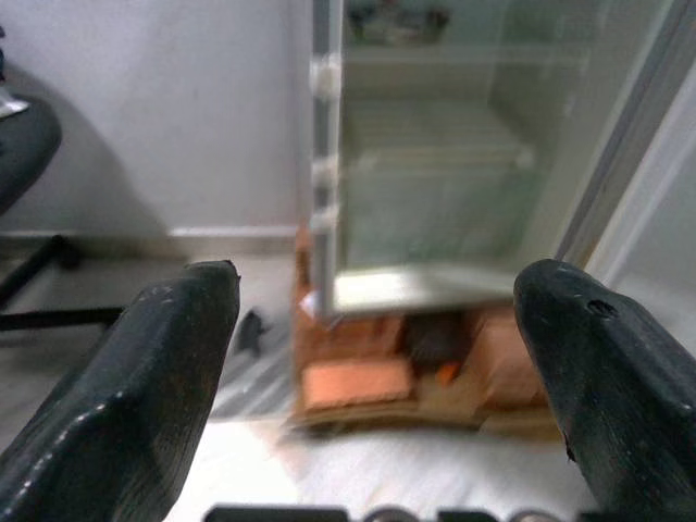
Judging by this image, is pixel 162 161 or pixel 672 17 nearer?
pixel 672 17

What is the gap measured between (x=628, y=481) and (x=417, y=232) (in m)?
0.760

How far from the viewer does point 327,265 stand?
70.8 centimetres

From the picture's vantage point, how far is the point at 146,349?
0.062 metres

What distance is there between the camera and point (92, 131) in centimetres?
95.8

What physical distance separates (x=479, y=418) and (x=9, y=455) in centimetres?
88.3

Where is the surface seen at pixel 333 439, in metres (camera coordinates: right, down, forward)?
(-0.034, 0.344, 0.844)

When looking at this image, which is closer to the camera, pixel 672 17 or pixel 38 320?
pixel 672 17

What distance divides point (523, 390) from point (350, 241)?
430 millimetres

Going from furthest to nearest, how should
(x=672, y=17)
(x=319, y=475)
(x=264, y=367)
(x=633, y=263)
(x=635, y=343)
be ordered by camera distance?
(x=264, y=367), (x=319, y=475), (x=633, y=263), (x=672, y=17), (x=635, y=343)

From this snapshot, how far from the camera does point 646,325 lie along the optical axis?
2.66 inches

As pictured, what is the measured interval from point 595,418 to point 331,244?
60.7cm

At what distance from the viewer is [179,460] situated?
7.1 cm

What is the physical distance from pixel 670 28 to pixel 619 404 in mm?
609

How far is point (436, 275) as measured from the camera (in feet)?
2.780

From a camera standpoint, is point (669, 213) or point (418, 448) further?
point (418, 448)

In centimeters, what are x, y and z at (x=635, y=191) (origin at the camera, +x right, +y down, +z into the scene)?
(37.1, -9.0, 56.9)

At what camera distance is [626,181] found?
0.604m

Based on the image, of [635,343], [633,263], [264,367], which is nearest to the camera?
[635,343]

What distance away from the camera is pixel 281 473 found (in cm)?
79.4

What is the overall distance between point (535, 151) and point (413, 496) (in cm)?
63.3

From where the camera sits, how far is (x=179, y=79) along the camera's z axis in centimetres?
91.0

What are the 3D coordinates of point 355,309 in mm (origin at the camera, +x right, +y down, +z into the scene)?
(7, 87, 789)
